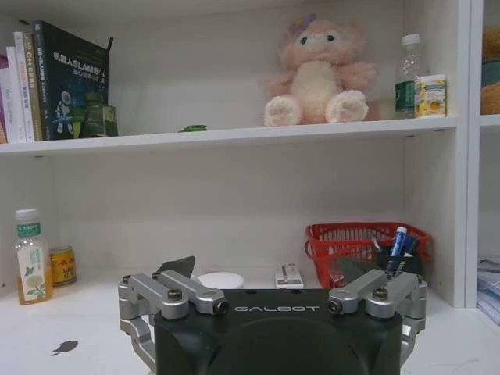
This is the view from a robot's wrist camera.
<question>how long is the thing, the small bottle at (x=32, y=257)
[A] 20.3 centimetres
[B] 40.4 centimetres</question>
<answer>A</answer>
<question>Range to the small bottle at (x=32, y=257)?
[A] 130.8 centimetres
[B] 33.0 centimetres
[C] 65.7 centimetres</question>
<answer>C</answer>
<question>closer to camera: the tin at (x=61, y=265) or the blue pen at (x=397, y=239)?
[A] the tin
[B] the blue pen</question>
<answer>B</answer>
